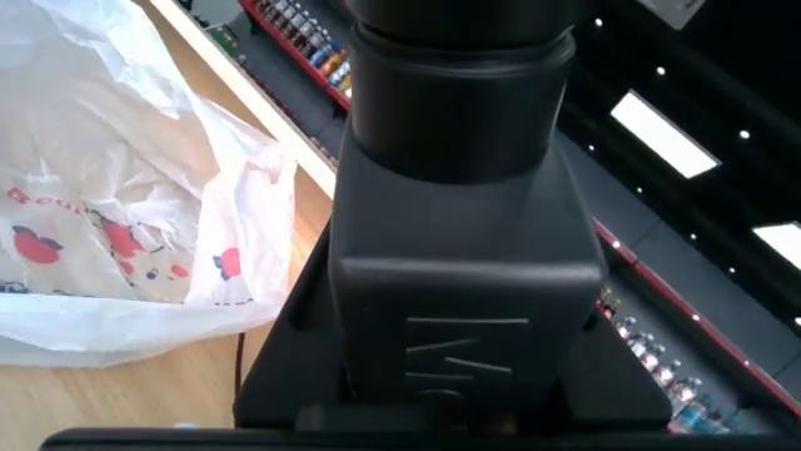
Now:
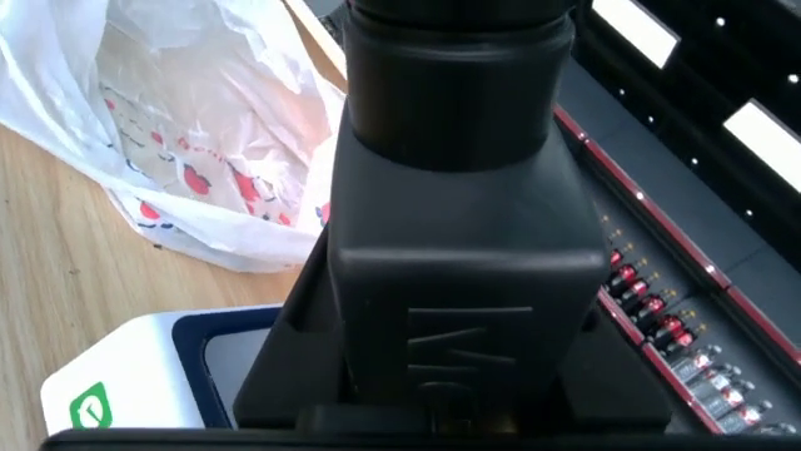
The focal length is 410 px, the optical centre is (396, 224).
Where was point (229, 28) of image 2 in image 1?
[72, 41]
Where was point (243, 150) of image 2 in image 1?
[116, 192]
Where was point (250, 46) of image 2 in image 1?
[105, 64]
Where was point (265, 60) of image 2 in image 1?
[128, 80]
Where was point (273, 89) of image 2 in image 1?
[144, 115]
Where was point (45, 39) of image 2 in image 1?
out of view
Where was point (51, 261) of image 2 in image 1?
out of view
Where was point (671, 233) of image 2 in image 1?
hidden
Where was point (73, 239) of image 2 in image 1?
out of view
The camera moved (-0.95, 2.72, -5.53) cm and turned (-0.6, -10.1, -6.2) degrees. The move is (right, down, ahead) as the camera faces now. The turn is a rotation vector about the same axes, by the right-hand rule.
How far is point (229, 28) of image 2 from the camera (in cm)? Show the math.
Same point in image 1: (72, 41)
Lens distortion: small
Without the rotation = (72, 41) rotated by (0.6, 10.1, 6.2) degrees = (193, 29)
Shift in x = 193 - 229 = -36 px
Pixels from centre = 193 - 396 = -203 px
Depth = (focal length · move right - pixels from centre · move ahead) / shift = (410 · (-0.95) - (-203) · (-5.53)) / (-36) = (-389.5 - 1122.59) / (-36) = -1512.09 / (-36) = 42.0 cm
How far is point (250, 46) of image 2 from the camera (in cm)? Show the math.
Same point in image 1: (105, 64)
Lens distortion: small
Without the rotation = (105, 64) rotated by (0.6, 10.1, 6.2) degrees = (218, 50)
Shift in x = 218 - 250 = -32 px
Pixels from centre = 218 - 396 = -178 px
Depth = (focal length · move right - pixels from centre · move ahead) / shift = (410 · (-0.95) - (-178) · (-5.53)) / (-32) = (-389.5 - 984.34) / (-32) = -1373.84 / (-32) = 42.9 cm
